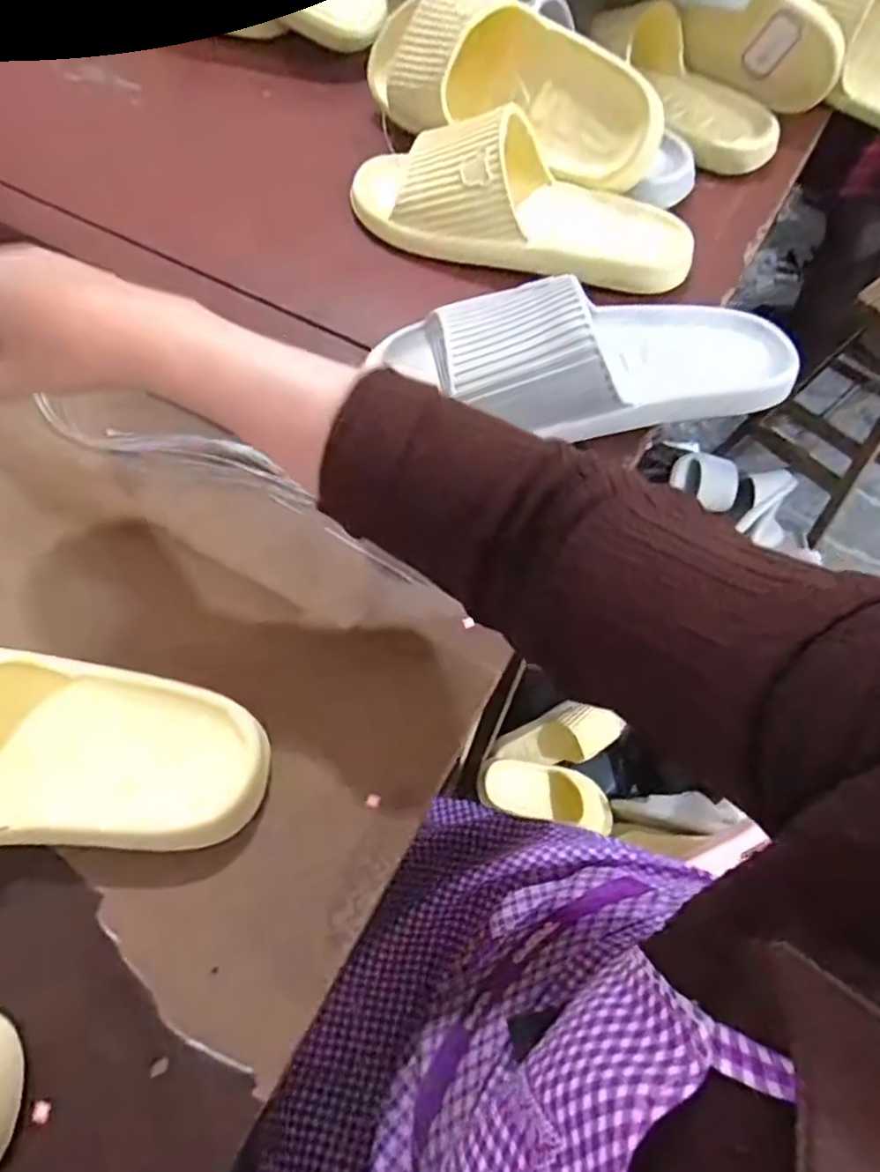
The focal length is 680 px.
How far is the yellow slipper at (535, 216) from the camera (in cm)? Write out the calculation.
Opposite edges: (353, 175), (693, 235)
Actual size parallel to the image plane ~ 24.8 cm
Apparent size = sqrt((693 - 353)**2 + (235 - 175)**2) = 345 px
Distance from the camera = focal length * actual size / apparent size = 680 * 24.8 / 345 = 48.9 cm
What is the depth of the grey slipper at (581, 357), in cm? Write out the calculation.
Opposite edges: (411, 324), (780, 403)
Actual size parallel to the image plane ~ 22.4 cm
Apparent size = sqrt((780 - 411)**2 + (403 - 324)**2) = 377 px
Distance from the camera = focal length * actual size / apparent size = 680 * 22.4 / 377 = 40.4 cm
